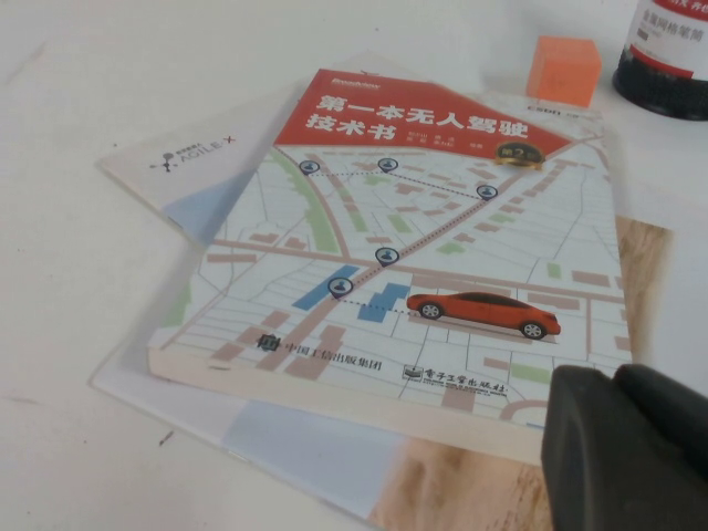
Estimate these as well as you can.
**Question:** does the surface at x=123, y=407 sit further than 150 millimetres away from the lens
Write 1 for yes and 0 for no.
**Answer:** 1

**Question:** What's the 3D distance the surface at x=632, y=427 to the surface at x=426, y=123 in mm?
**Answer:** 336 millimetres

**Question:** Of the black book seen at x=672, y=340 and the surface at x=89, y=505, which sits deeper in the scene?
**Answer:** I don't see any black book in this image.

**Question:** How far is it from the map book seen at x=420, y=243 over to the surface at x=412, y=506 in mm?
**Answer:** 128 millimetres

